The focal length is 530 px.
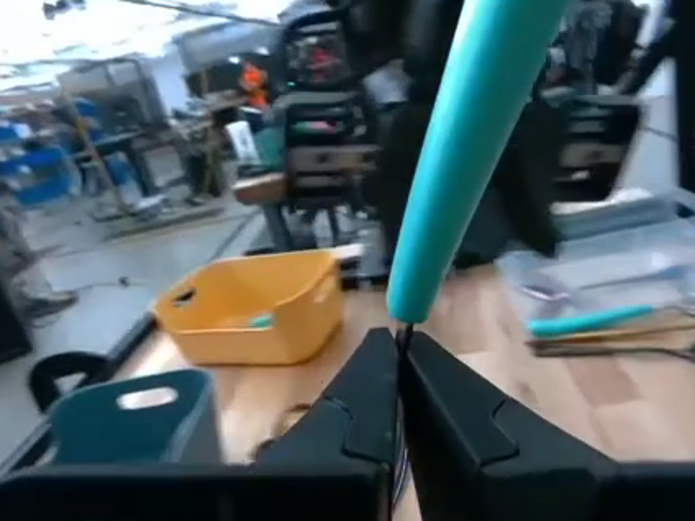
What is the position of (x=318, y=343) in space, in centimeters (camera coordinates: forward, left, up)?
(57.5, 3.1, -9.0)

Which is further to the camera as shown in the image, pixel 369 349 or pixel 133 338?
pixel 133 338

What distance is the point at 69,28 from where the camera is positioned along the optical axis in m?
5.004

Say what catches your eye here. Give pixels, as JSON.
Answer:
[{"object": "teal handle", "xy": [471, 120]}]

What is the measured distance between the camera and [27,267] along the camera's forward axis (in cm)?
427.7

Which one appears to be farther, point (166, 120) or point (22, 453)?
point (166, 120)

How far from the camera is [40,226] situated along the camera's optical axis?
541.0cm

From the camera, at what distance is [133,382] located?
45.0 centimetres

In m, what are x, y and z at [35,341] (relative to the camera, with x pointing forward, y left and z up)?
(3.408, 2.009, -0.522)

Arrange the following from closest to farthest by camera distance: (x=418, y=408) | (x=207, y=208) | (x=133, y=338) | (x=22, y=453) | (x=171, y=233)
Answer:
(x=418, y=408) → (x=22, y=453) → (x=133, y=338) → (x=171, y=233) → (x=207, y=208)

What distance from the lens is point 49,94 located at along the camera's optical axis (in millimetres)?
5133

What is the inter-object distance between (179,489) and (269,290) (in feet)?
2.212

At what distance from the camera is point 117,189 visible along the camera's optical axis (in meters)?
5.557

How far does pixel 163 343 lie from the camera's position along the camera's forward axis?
70.8 centimetres

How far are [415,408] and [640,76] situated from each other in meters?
0.639

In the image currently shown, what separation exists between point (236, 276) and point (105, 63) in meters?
5.364

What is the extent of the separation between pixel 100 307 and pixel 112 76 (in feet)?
8.879

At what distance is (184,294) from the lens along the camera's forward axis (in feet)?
2.192
